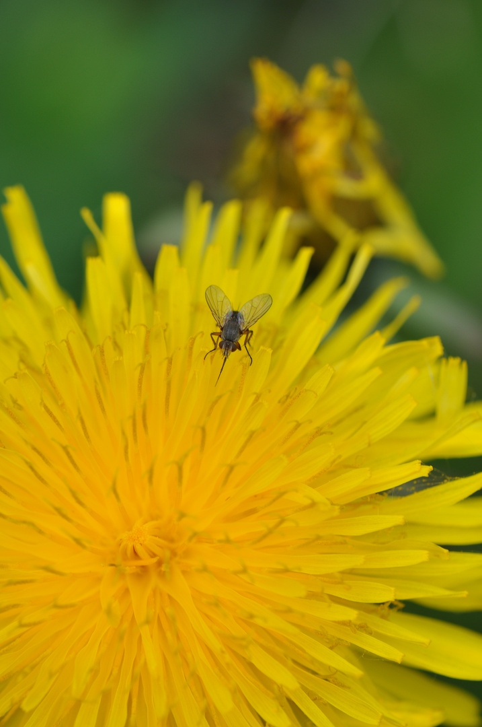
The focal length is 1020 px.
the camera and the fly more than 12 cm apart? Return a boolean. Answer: False
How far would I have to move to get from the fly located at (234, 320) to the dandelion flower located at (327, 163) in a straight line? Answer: Best guess: 2.1 cm.
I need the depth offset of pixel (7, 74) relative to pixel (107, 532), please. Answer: Approximately 2.6 cm.
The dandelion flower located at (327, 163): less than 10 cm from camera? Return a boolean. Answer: True
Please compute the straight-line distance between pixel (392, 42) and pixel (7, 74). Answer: I'd say 3.2 cm.
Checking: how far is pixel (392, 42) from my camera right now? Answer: About 8.5 cm from the camera.
